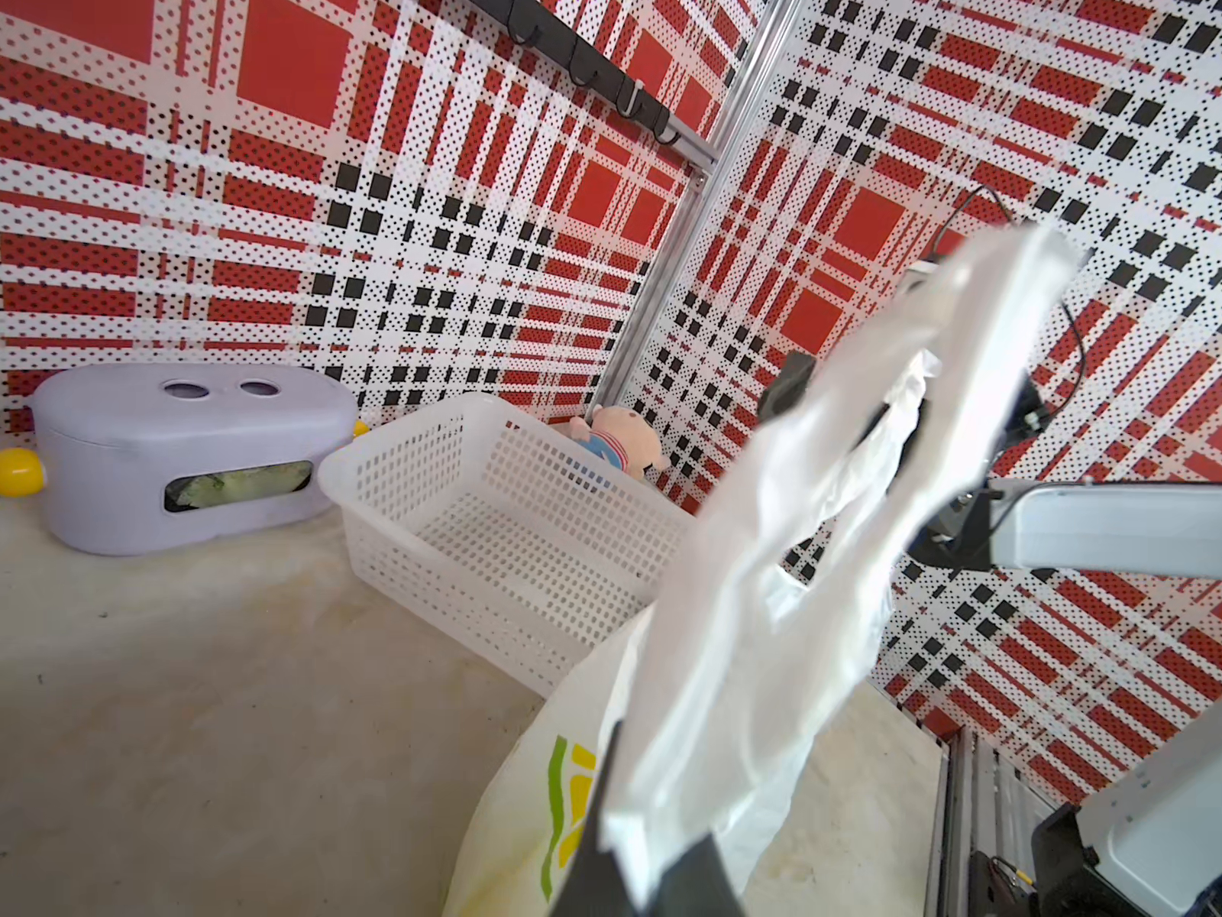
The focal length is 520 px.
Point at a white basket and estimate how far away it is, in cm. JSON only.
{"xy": [504, 533], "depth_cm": 59.6}
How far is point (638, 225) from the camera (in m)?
0.788
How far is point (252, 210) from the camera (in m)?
0.431
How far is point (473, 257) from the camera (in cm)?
61.9
